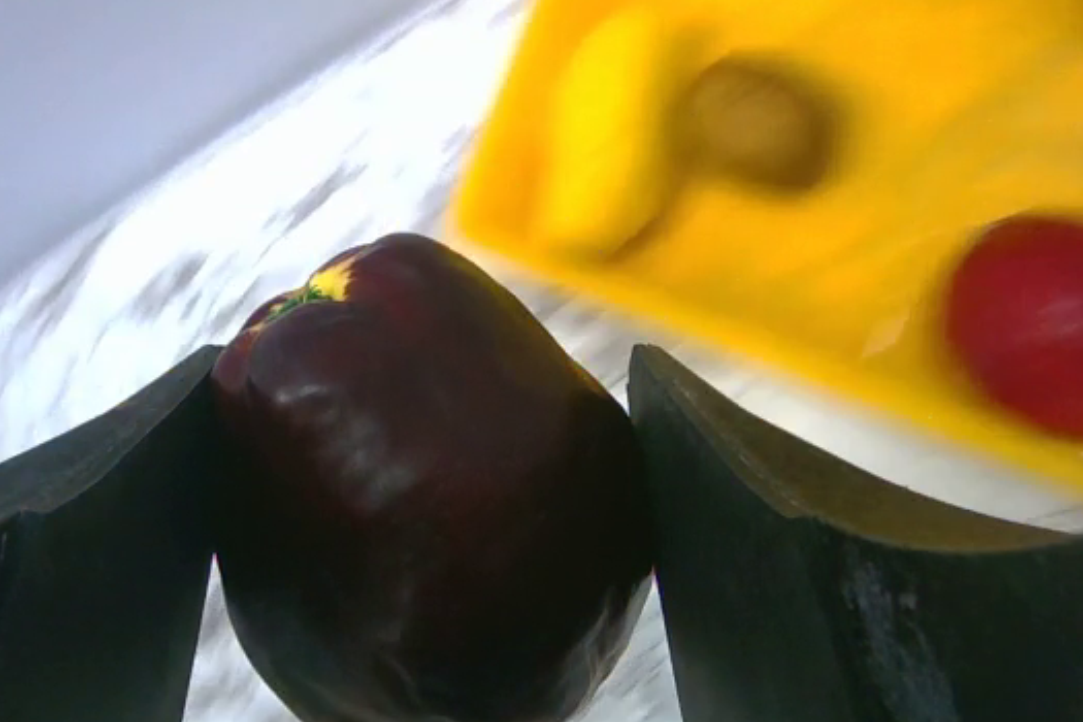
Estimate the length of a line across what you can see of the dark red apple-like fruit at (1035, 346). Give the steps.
Real span ≈ 6.5 cm
Edge pixels: (1035, 215), (1035, 423)
Span in the image = 423 - 215 = 208 px
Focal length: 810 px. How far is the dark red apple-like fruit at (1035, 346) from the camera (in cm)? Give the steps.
Depth = focal length * real span / span in the image = 810 * 6.5 / 208 = 25.3 cm
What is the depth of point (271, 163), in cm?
55.7
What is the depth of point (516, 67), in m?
0.38
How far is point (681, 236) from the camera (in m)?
0.38
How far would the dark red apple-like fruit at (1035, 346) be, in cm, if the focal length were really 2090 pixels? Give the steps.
Depth = focal length * real span / span in the image = 2090 * 6.5 / 208 = 65.3 cm
